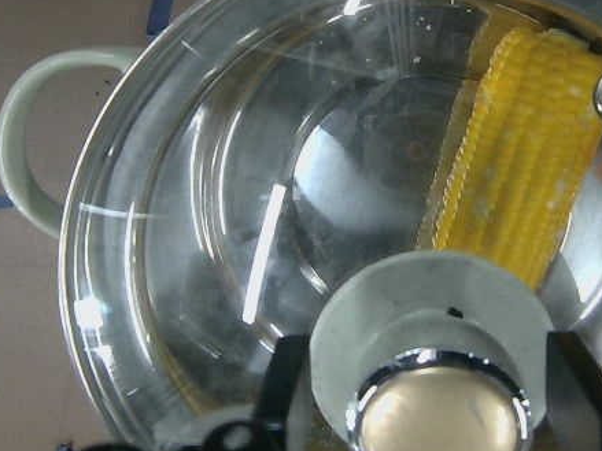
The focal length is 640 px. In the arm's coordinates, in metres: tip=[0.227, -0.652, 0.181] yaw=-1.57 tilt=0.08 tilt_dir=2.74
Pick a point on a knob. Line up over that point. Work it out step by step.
Knob: at (440, 424)
Spot straight below the gripper: (426, 365)
Gap right in the picture ≈ 0.003 m
Gap up in the picture ≈ -0.007 m
Picture right, in the arm's axes = (cos(yaw), sin(yaw)) = (cos(-1.57), sin(-1.57)) = (0.001, -1.000)
Picture up, in the arm's axes = (-sin(yaw), cos(yaw)) = (1.000, 0.001)
Move = gap right × picture right + gap up × picture up = 0.003 × (0.001, -1.000) + (-0.007) × (1.000, 0.001) = (-0.007, -0.003) m
New position = tip + move = (0.227, -0.652) + (-0.007, -0.003) = (0.220, -0.655) m
Distance to move = √((-0.007)² + (-0.003)²) = 0.008 m
Lined up to begin with (within 0.02 m)? 0.008 < 0.02, so yes
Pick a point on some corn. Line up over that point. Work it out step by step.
Corn: at (521, 162)
Spot straight below the gripper: (426, 365)
Gap right in the picture ≈ 0.038 m
Gap up in the picture ≈ 0.033 m
Picture right, in the arm's axes = (cos(yaw), sin(yaw)) = (cos(-1.57), sin(-1.57)) = (0.001, -1.000)
Picture up, in the arm's axes = (-sin(yaw), cos(yaw)) = (1.000, 0.001)
Move = gap right × picture right + gap up × picture up = 0.038 × (0.001, -1.000) + 0.033 × (1.000, 0.001) = (0.033, -0.038) m
New position = tip + move = (0.227, -0.652) + (0.033, -0.038) = (0.260, -0.690) m
Distance to move = √(0.033² + (-0.038)²) = 0.050 m
Lined up to begin with (within 0.02 m)? 0.050 ≥ 0.02, so no
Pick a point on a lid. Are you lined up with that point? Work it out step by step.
Lid: at (213, 218)
Spot straight below the gripper: (426, 365)
Gap right in the picture ≈ -0.081 m
Gap up in the picture ≈ 0.009 m
Picture right, in the arm's axes = (cos(yaw), sin(yaw)) = (cos(-1.57), sin(-1.57)) = (0.001, -1.000)
Picture up, in the arm's axes = (-sin(yaw), cos(yaw)) = (1.000, 0.001)
Move = gap right × picture right + gap up × picture up = -0.081 × (0.001, -1.000) + 0.009 × (1.000, 0.001) = (0.009, 0.081) m
New position = tip + move = (0.227, -0.652) + (0.009, 0.081) = (0.236, -0.571) m
Distance to move = √(0.009² + 0.081²) = 0.081 m
Lined up (within 0.02 m)? 0.081 ≥ 0.02, so no
